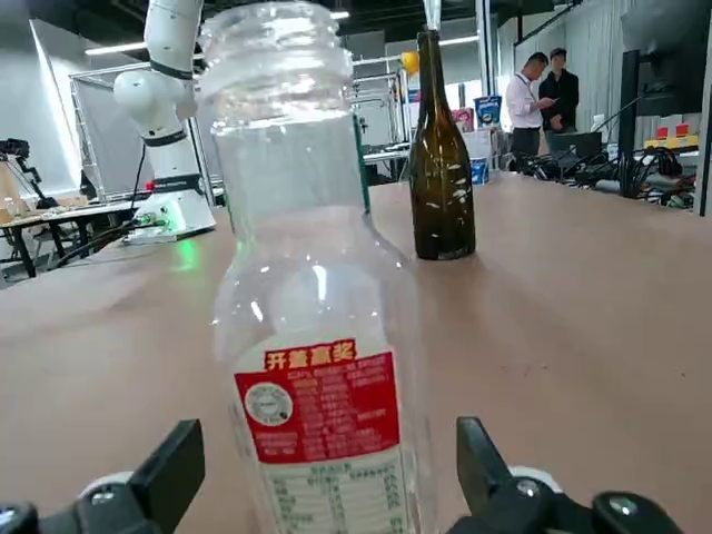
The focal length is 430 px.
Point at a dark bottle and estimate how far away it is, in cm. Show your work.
Location: (441, 183)
Endpoints: (431, 30), (445, 259)
Apparent span = √((445 - 431)² + (259 - 30)²) = 229 px
Actual span ≈ 29.1 cm
Depth = focal length · actual span / apparent span = 430 · 29.1 / 229 = 54.6 cm
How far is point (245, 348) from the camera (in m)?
0.109
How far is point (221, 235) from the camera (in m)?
1.058
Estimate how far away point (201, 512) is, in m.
0.217
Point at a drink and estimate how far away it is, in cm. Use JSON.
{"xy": [317, 349], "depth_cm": 10.8}
